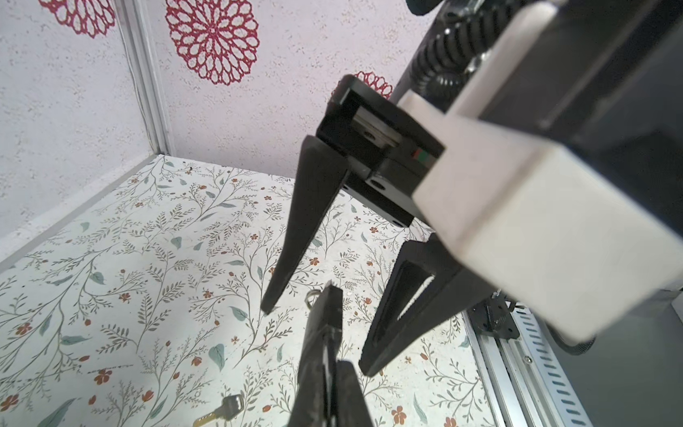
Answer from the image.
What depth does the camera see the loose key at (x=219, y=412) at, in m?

0.293 meters.

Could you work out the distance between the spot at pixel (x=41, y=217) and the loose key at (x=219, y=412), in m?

0.482 meters.

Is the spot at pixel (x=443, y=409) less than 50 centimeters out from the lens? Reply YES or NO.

YES.

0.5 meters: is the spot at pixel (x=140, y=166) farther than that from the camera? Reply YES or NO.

YES.

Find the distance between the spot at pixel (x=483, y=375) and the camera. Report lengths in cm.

38.3 centimeters.

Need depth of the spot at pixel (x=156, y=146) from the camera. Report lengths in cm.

72.6 centimeters.

